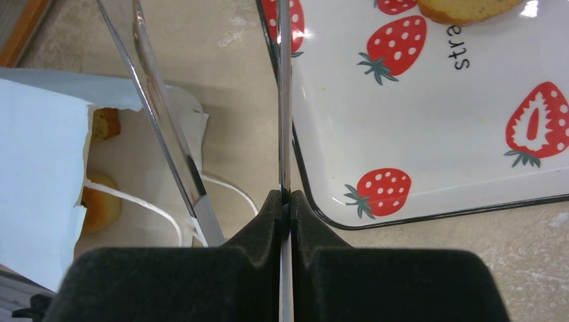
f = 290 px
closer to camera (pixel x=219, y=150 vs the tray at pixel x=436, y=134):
The tray at pixel x=436, y=134
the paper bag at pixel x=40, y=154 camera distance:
28.5 cm
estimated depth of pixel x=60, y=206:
28.6 cm
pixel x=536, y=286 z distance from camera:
25.2 cm
